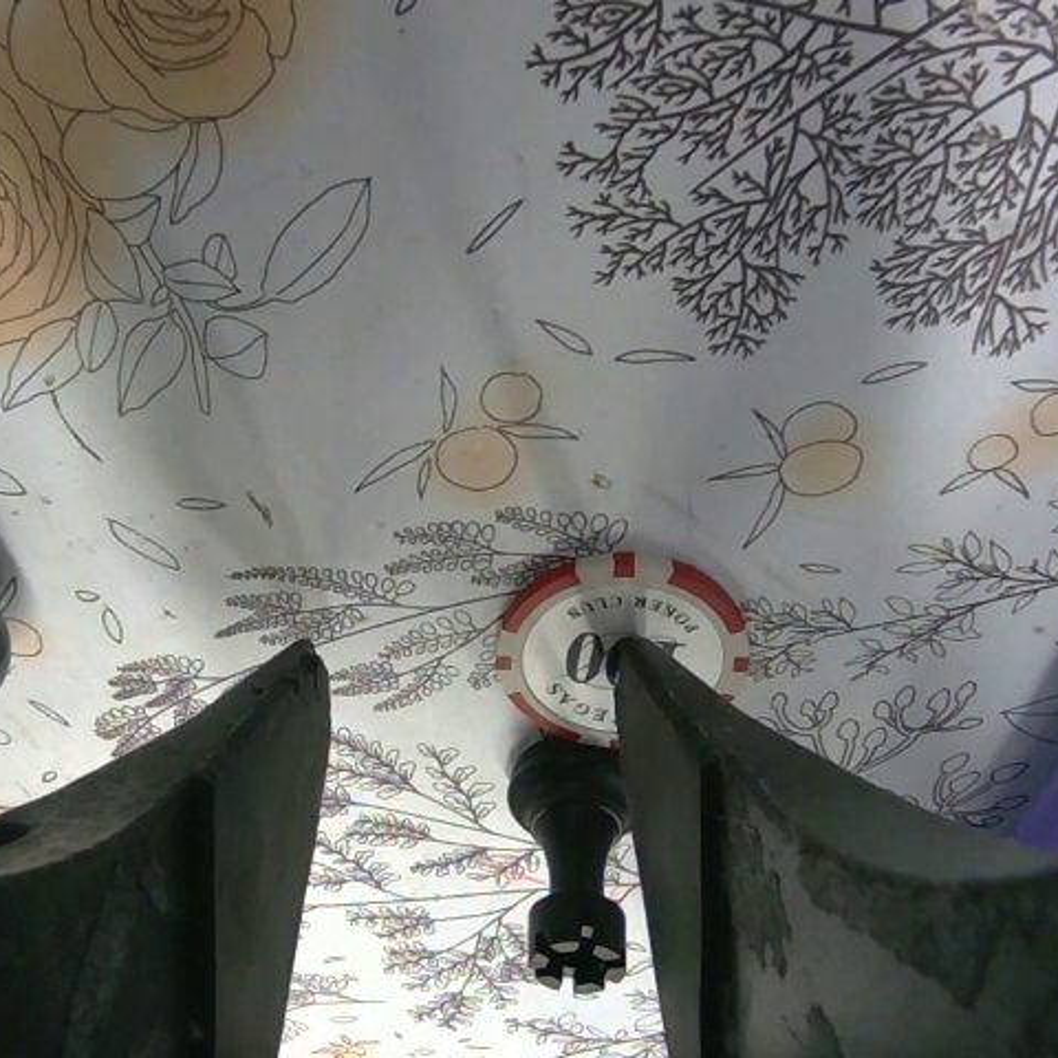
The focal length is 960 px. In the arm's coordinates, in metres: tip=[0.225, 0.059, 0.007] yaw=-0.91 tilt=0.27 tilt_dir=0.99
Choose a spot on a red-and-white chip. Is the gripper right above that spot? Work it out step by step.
Red-and-white chip: pixel (613, 596)
Going straight down, the gripper lands at: (475, 629)
Gap right in the image ≈ 0.022 m
Gap up in the image ≈ 0.010 m
Image right, in the arm's axes = (cos(yaw), sin(yaw)) = (cos(-0.91), sin(-0.91)) = (0.614, -0.790)
Image up, in the arm's axes = (-sin(yaw), cos(yaw)) = (0.790, 0.614)
Move = gap right · image right + gap up · image up = 0.022 · (0.614, -0.790) + 0.010 · (0.790, 0.614) = (0.021, -0.011) m
Target = tip + move = (0.225, 0.059) + (0.021, -0.011) = (0.246, 0.048) m
Length of the move = √(0.021² + (-0.011)²) = 0.024 m
Lined up (within 0.02 m)? 0.024 ≥ 0.02, so no
